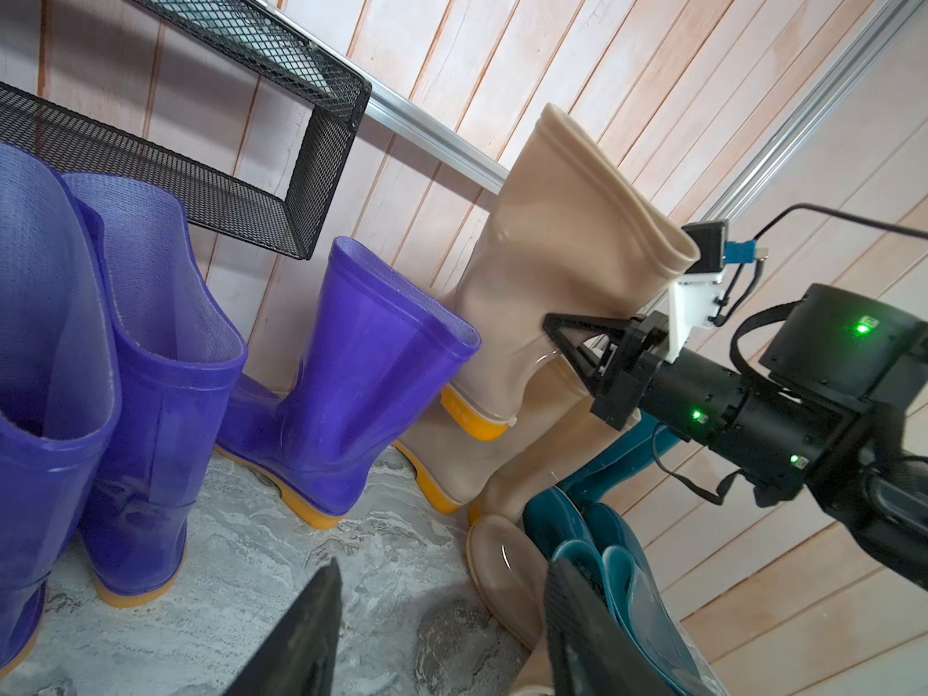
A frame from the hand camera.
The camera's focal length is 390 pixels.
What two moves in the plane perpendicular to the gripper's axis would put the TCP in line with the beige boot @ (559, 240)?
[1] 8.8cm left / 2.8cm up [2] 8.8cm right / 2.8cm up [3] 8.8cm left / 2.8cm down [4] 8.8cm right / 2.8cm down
2
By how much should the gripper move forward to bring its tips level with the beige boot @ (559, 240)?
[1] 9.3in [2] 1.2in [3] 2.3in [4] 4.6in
1
